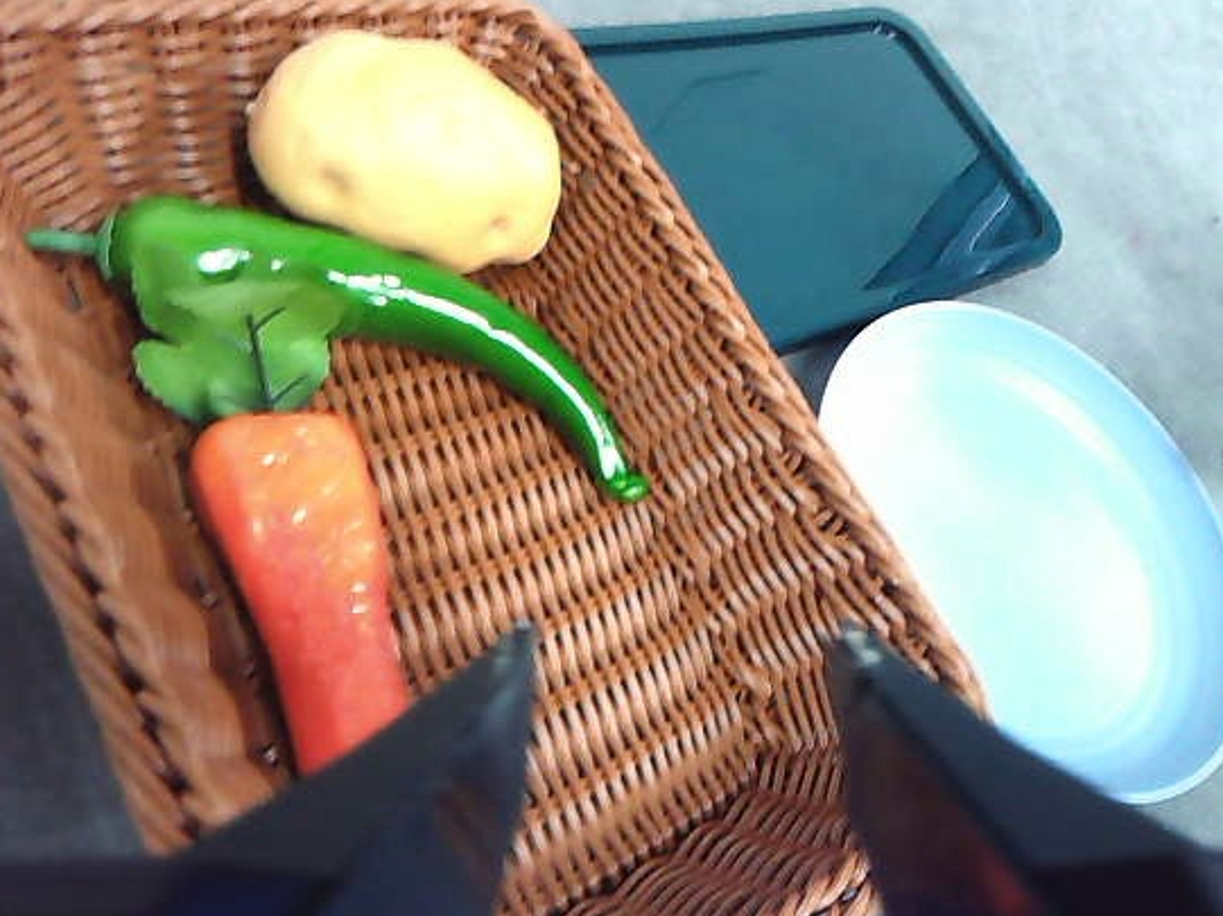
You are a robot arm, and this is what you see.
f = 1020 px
Of the two, the carrot and the potato, the one nearest the camera is the carrot.
Comparing the dark tray and the slim green pepper, the smaller distance from the camera belongs to the slim green pepper.
The real-world width of the potato is close to 6.1 centimetres.
From the viewpoint of this photo, the wicker basket is 32.1 centimetres away.
Measured along its longest side, the potato is about 8.9 centimetres.
